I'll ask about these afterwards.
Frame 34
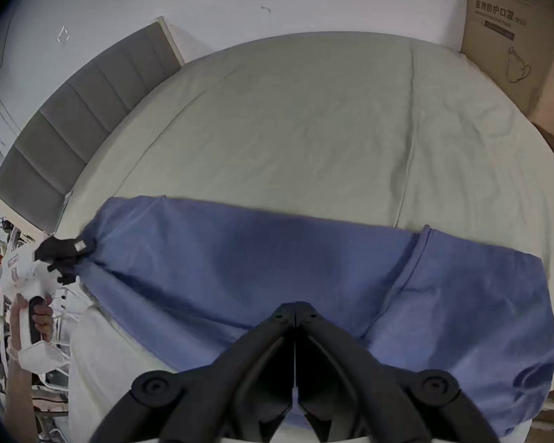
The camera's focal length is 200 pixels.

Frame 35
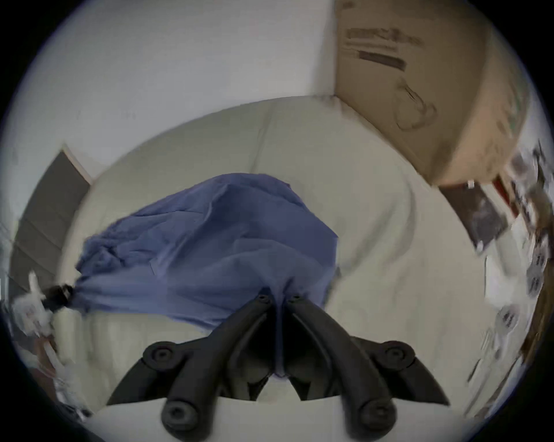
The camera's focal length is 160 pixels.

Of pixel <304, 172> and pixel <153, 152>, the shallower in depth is pixel <304, 172>.
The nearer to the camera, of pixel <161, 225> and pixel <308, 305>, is pixel <308, 305>.
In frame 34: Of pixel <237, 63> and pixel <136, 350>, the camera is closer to pixel <136, 350>.
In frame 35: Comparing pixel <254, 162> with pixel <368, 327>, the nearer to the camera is pixel <368, 327>.
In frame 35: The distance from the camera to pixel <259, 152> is 322mm.
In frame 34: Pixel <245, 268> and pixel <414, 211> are 175mm apart.
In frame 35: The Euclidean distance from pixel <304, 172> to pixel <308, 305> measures 235mm.
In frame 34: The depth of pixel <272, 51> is 522mm.
